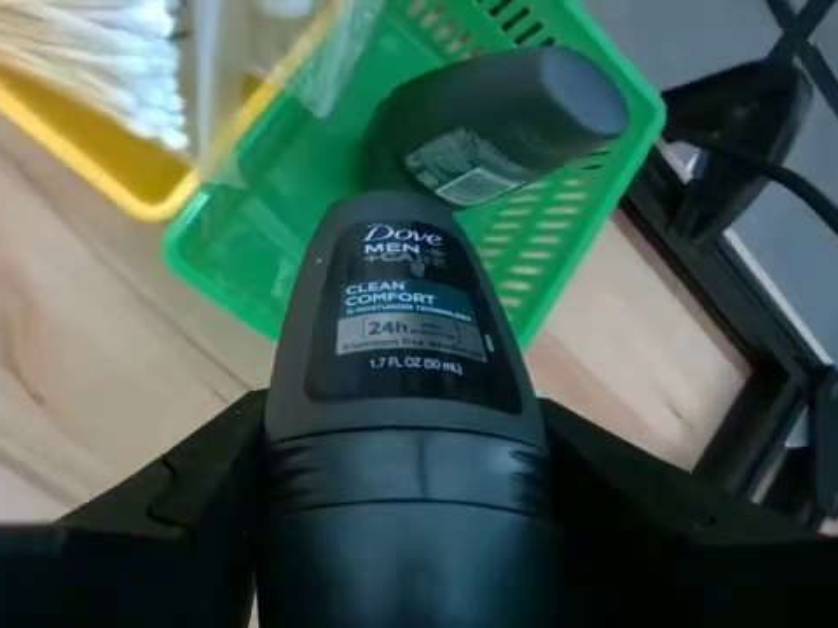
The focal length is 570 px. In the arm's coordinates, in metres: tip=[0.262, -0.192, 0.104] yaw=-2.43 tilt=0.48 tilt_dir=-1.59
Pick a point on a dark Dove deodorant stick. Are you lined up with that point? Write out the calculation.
Dark Dove deodorant stick: at (397, 374)
Spot straight below the gripper: (395, 413)
Error right in the image ≈ -0.011 m
Error up in the image ≈ 0.011 m
Image right, in the arm's axes = (cos(yaw), sin(yaw)) = (cos(-2.43), sin(-2.43)) = (-0.757, -0.653)
Image up, in the arm's axes = (-sin(yaw), cos(yaw)) = (0.653, -0.757)
Move = error right × image right + error up × image up = -0.011 × (-0.757, -0.653) + 0.011 × (0.653, -0.757) = (0.016, -0.001) m
Target = tip + move = (0.262, -0.192) + (0.016, -0.001) = (0.278, -0.193) m
Length of the move = √(0.016² + (-0.001)²) = 0.016 m
Lined up (within 0.02 m)? 0.016 < 0.02, so yes
